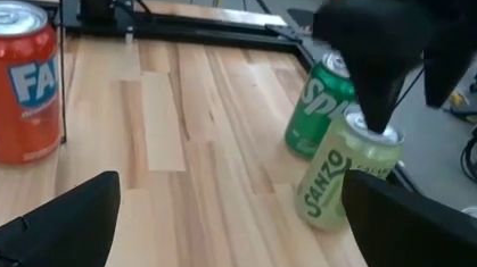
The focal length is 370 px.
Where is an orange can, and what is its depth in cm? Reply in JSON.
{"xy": [7, 38], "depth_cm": 24.1}
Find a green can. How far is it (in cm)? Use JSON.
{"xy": [329, 91], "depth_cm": 40.0}
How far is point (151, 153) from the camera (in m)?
0.419
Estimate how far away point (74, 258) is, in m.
0.077
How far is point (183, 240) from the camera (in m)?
0.338
